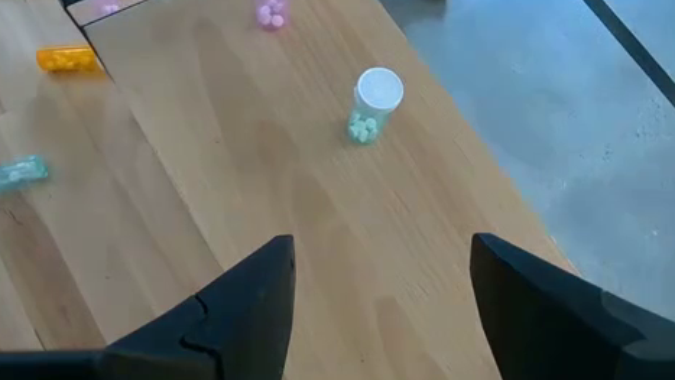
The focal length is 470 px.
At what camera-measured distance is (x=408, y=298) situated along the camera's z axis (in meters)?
0.29

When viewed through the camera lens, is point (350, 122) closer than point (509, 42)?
Yes

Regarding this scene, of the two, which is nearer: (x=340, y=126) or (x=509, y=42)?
(x=340, y=126)

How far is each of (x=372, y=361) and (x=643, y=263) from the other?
1454 millimetres

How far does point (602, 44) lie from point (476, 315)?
1.66 m

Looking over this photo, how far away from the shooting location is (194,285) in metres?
0.42

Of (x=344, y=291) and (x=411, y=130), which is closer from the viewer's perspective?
(x=344, y=291)

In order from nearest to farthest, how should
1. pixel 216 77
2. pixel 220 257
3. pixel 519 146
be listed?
pixel 220 257
pixel 216 77
pixel 519 146

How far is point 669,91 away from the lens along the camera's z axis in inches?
62.46

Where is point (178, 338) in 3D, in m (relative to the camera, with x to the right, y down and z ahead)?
(-0.020, 0.019, 0.061)

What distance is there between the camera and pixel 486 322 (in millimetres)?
98

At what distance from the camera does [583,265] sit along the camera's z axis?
4.522 feet

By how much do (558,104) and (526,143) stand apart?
0.634 ft

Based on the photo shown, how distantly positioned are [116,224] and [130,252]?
0.03 metres

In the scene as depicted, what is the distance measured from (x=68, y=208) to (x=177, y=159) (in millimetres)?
188

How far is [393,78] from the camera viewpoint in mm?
265

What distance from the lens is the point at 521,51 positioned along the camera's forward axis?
154.7 centimetres

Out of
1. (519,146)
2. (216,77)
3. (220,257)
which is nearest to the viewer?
(220,257)

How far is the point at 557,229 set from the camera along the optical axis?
4.587ft

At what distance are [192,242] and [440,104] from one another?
250 millimetres

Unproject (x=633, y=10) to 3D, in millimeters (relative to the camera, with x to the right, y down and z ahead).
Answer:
(1088, -658, 1656)

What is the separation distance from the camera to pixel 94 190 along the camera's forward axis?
1.408ft

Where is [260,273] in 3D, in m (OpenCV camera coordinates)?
(-0.013, 0.014, 0.082)
